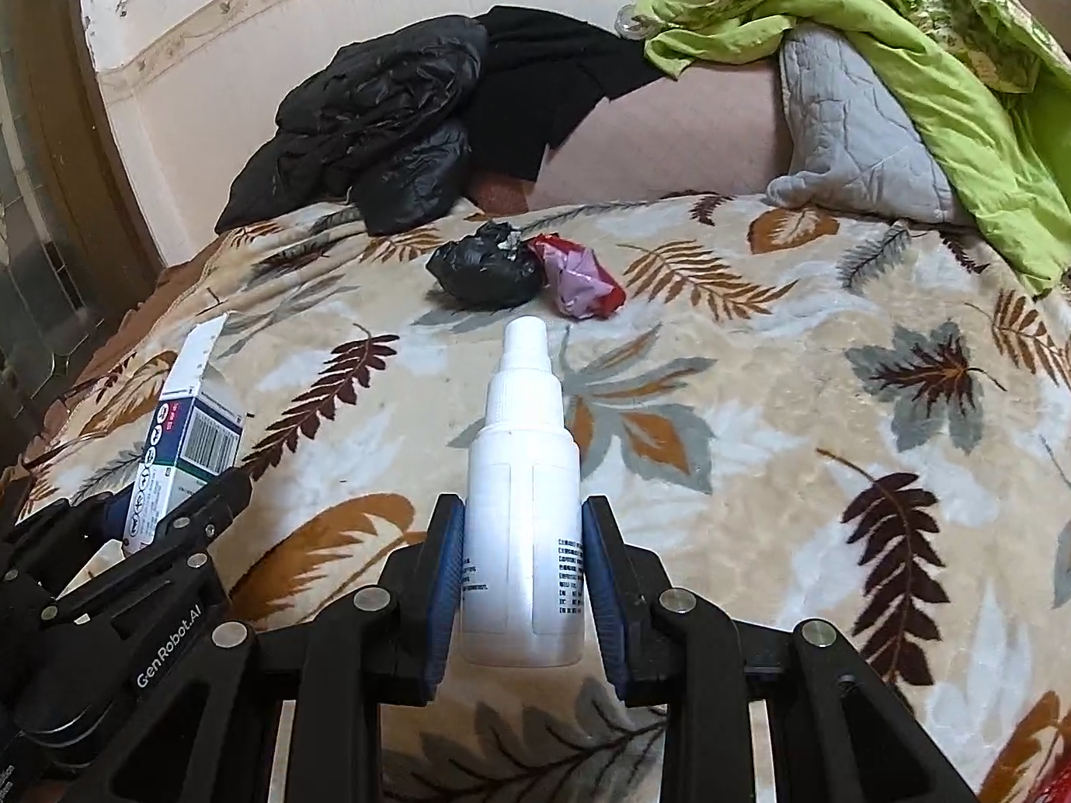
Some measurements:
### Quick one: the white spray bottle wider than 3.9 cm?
No

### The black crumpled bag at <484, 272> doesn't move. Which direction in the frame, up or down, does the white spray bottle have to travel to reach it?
Up

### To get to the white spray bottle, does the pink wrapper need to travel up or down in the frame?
Down

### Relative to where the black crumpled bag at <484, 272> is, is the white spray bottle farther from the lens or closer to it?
Closer

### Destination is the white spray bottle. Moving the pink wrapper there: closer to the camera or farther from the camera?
Closer

